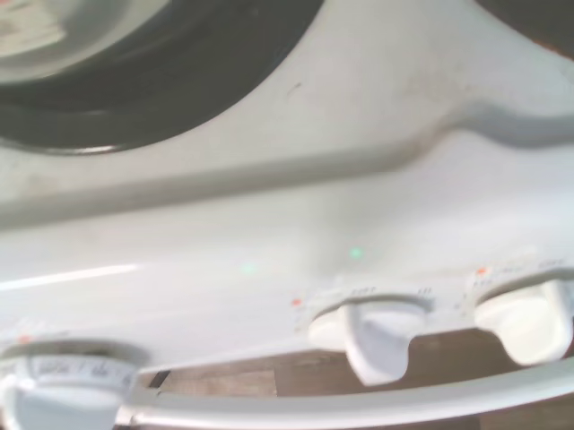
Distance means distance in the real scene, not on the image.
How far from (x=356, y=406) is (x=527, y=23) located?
0.745ft

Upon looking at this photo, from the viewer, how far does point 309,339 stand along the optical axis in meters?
0.233

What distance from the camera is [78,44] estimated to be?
0.183m

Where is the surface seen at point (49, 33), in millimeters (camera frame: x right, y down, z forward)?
(-81, -61, 181)

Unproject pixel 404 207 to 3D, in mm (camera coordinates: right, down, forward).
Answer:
(35, -3, 174)

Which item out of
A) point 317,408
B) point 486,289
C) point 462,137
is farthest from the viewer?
point 317,408

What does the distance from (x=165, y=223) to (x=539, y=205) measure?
0.397 ft

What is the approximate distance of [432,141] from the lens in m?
0.178

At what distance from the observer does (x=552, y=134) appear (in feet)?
0.595

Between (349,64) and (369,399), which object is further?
(369,399)

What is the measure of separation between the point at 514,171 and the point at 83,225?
0.140m

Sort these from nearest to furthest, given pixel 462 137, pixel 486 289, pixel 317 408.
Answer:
pixel 462 137, pixel 486 289, pixel 317 408

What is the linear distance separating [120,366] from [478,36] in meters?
0.188

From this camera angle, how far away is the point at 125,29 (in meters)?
0.182

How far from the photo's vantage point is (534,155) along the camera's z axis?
17.2 cm

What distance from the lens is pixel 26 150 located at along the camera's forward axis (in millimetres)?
190

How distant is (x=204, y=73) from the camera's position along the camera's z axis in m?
0.185

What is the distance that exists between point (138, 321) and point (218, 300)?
0.111ft

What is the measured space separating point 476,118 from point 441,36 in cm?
3.1

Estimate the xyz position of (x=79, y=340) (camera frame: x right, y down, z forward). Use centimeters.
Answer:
(-8.6, 4.9, 21.7)

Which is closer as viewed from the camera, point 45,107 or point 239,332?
point 45,107

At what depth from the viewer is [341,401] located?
323 mm

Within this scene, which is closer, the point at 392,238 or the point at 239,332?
the point at 392,238
